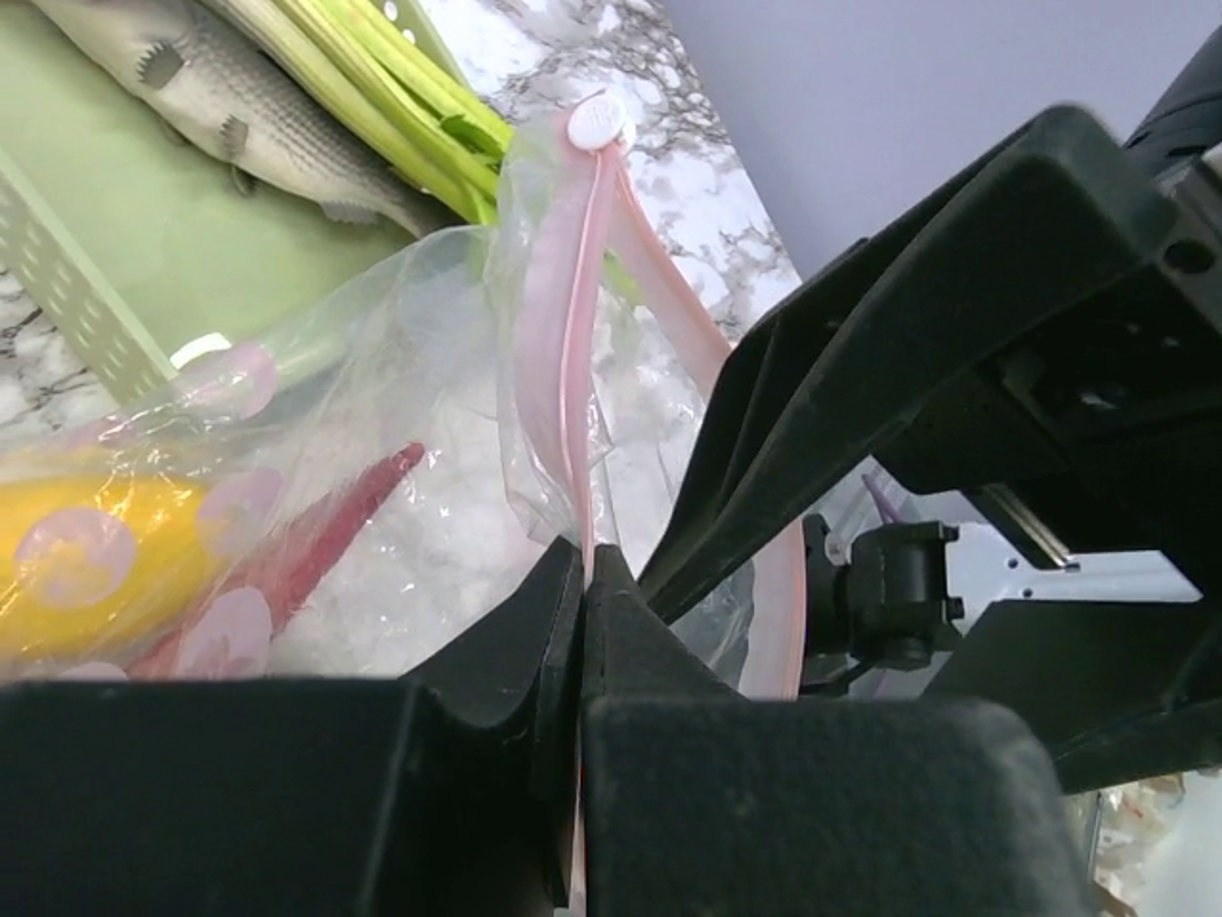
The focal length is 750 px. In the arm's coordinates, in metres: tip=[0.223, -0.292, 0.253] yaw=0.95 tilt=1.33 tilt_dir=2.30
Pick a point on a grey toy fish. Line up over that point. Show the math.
Grey toy fish: at (176, 56)
Spot straight below the gripper: (235, 663)
Gap right in the picture ~ -0.080 m
Gap up in the picture ~ 0.240 m
Picture right, in the arm's axes = (cos(yaw), sin(yaw)) = (cos(0.95), sin(0.95)) = (0.582, 0.813)
Picture up, in the arm's axes = (-sin(yaw), cos(yaw)) = (-0.813, 0.582)
Move = gap right * picture right + gap up * picture up = -0.080 * (0.582, 0.813) + 0.240 * (-0.813, 0.582) = (-0.242, 0.075) m
Target = tip + move = (0.223, -0.292) + (-0.242, 0.075) = (-0.019, -0.217) m
Length of the move = sqrt((-0.242)**2 + 0.075**2) = 0.253 m
Lined up already (within 0.02 m)? 0.253 >= 0.02, so no
